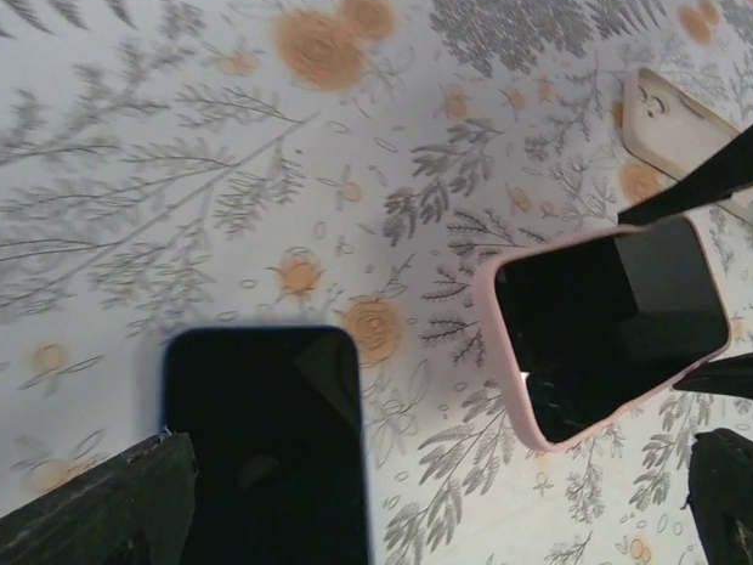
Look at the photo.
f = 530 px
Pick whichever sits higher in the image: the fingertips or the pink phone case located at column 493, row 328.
the pink phone case located at column 493, row 328
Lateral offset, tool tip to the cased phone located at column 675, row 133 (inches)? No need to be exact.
right by 7 inches
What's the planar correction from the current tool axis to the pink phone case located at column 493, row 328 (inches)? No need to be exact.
right by 1 inch, down by 1 inch
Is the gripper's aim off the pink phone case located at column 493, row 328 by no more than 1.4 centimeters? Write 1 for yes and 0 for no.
0
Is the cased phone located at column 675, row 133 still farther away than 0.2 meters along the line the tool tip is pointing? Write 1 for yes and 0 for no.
1
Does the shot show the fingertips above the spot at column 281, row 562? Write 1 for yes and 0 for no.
1
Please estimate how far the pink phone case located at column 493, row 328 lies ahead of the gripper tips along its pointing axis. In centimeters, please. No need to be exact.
~9 centimeters
